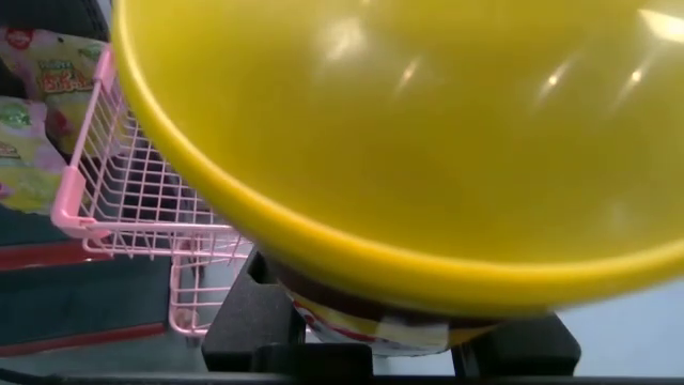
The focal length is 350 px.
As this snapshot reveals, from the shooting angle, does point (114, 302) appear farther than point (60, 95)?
Yes

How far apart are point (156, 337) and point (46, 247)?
500mm

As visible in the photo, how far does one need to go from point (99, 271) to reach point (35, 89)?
1.721ft

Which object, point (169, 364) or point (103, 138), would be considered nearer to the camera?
point (103, 138)

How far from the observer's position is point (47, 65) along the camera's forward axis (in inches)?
21.37

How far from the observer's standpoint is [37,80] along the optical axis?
0.553 m

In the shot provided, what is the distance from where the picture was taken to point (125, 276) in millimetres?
914

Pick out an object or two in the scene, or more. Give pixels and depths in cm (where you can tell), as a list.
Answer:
- pink cart (107, 203): 48.1 cm
- yellow-lidded chip can (429, 127)

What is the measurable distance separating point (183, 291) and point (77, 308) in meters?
0.235

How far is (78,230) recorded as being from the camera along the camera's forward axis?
0.376 m

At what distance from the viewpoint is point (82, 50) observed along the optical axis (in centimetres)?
54.2

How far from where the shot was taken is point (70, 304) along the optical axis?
2.835 ft

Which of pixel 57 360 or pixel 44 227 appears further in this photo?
pixel 57 360

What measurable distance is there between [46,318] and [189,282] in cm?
31.3

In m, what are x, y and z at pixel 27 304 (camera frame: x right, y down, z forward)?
(-0.752, 0.259, 0.848)

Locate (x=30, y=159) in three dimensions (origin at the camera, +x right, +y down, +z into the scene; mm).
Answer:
(-437, -49, 495)

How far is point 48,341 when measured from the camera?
0.829 meters

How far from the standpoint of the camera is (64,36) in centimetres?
53.7
